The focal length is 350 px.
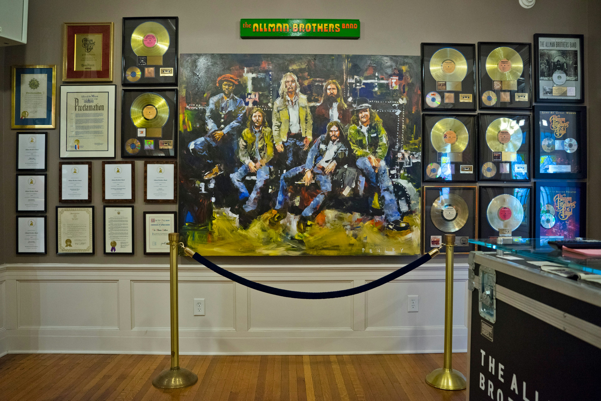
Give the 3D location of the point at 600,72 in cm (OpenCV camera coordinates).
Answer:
(267, -114, 311)

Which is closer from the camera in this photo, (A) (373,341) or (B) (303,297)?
(B) (303,297)

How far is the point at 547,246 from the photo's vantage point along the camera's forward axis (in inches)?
70.9

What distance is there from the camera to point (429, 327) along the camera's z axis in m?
3.16

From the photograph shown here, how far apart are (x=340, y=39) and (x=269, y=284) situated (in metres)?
2.27

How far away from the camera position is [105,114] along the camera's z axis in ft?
10.1

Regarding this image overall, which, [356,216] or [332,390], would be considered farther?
[356,216]

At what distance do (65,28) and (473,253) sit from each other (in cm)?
372

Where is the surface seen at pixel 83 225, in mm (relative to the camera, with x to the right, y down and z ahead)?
(-1927, 222, 3111)

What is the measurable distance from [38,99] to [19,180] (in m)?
0.73

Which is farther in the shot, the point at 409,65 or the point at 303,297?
the point at 409,65

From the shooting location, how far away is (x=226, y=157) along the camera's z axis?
10.1 ft

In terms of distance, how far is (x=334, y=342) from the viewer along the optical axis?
3111mm

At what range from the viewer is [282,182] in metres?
3.07

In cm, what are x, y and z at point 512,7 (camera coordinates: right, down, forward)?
(191, -174, 316)

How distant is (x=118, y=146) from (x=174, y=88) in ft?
2.36

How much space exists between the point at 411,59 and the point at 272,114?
1.33 m

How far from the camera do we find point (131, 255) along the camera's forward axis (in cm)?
313

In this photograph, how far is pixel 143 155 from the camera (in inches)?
121

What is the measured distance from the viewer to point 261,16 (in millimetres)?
3096

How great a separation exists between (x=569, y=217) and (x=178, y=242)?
337 cm
